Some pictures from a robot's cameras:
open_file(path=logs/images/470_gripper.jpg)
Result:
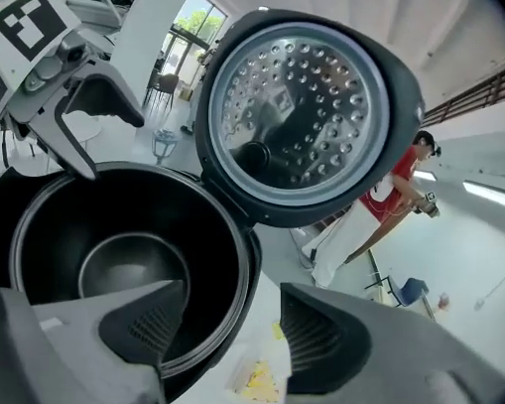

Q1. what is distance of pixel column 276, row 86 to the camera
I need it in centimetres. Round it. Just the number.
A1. 16

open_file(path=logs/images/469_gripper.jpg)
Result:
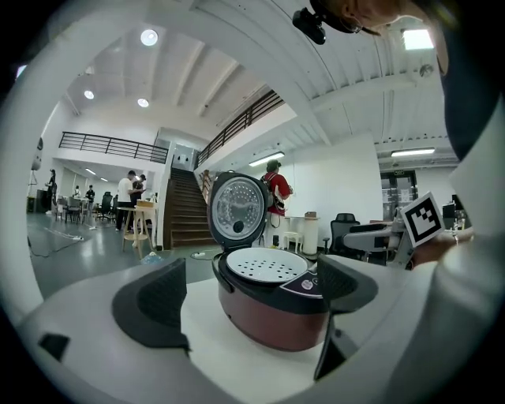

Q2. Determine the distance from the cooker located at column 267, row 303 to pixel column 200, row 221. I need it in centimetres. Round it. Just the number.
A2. 320

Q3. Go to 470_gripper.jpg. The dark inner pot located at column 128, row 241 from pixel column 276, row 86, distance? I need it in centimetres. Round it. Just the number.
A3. 28

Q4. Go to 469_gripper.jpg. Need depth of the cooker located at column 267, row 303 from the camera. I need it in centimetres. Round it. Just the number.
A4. 16

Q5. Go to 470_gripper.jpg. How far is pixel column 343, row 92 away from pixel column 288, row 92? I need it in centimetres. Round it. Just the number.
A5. 6

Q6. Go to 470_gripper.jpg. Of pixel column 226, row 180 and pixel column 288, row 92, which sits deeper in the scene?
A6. pixel column 226, row 180

